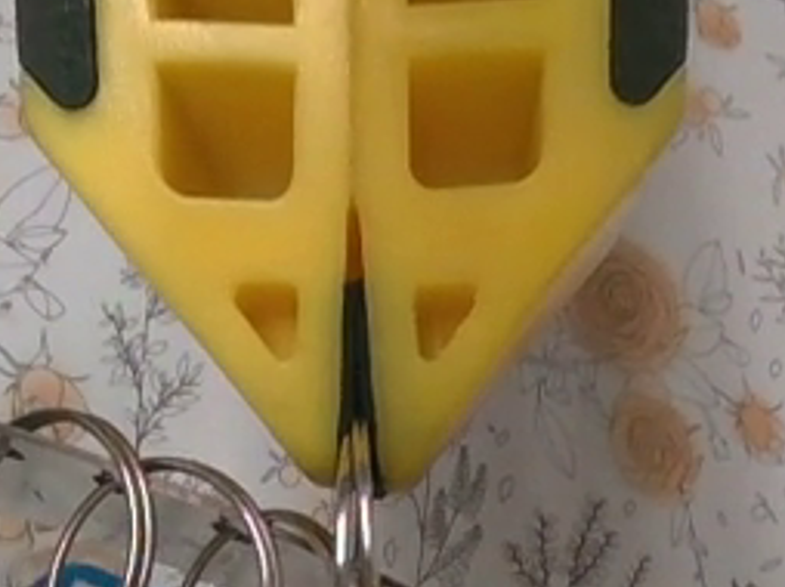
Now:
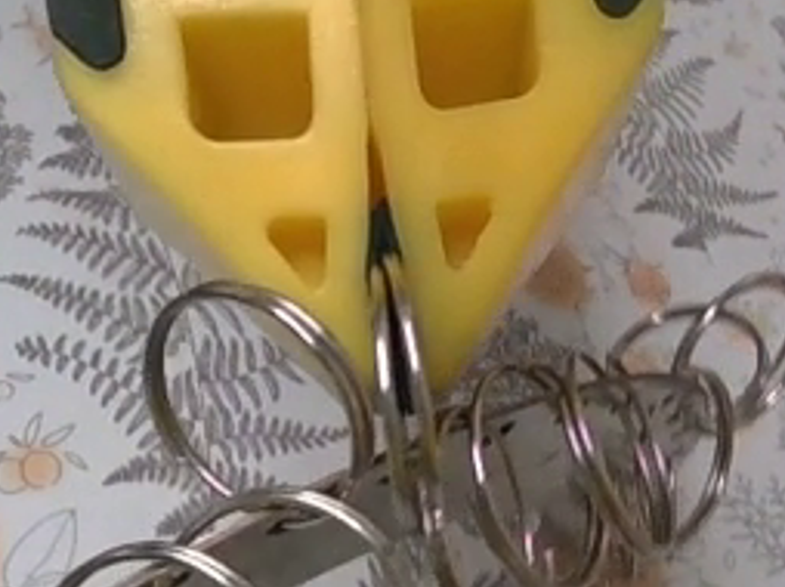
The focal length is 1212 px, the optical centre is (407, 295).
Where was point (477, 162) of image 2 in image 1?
moved
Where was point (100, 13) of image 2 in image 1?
moved
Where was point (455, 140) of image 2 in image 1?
moved
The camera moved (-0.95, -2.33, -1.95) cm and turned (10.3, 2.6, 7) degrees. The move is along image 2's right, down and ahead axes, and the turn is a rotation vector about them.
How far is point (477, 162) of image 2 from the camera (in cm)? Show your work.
Match in image 1: it moved, so can't triangulate
Estimated depth ≈ 10.0 cm
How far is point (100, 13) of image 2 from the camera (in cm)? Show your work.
Match in image 1: it moved, so can't triangulate
Estimated depth ≈ 9.8 cm
